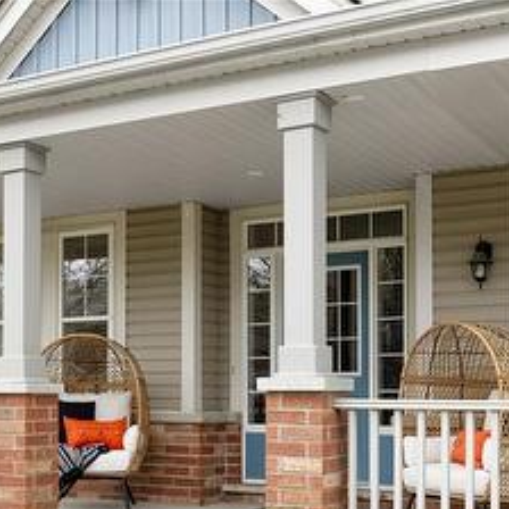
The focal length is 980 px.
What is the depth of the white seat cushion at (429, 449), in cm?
603.1
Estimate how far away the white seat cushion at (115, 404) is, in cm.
769.1
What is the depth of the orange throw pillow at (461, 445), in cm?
577.3
